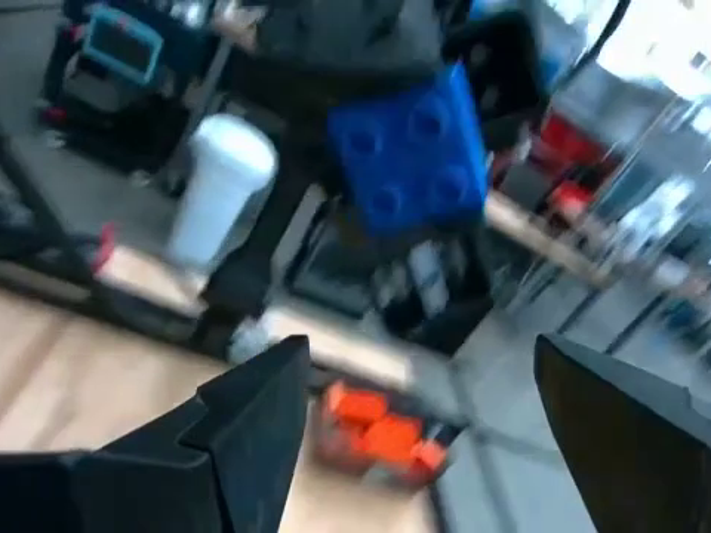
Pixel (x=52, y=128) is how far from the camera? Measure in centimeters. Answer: 250
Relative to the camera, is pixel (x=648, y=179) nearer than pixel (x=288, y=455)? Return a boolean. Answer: false
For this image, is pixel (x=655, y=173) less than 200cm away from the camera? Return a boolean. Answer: false
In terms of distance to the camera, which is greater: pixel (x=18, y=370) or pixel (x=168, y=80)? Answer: pixel (x=168, y=80)
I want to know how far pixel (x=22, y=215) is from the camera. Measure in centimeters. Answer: 68
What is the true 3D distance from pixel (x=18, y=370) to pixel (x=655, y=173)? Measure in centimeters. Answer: 488
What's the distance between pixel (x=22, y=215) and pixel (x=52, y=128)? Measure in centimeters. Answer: 221
